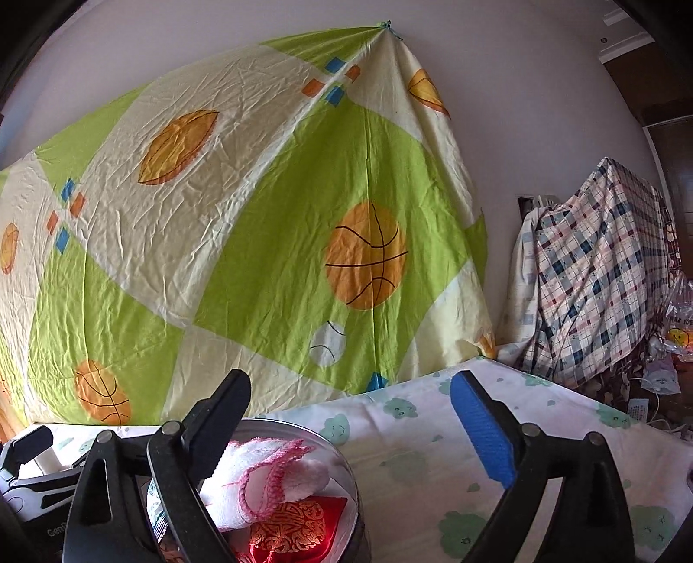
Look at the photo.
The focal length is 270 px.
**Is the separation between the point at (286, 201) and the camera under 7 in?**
nope

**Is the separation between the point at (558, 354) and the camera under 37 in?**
yep

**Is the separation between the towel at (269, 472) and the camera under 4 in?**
nope

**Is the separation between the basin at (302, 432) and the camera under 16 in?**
yep

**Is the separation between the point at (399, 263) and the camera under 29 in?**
yep

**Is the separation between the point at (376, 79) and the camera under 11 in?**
nope

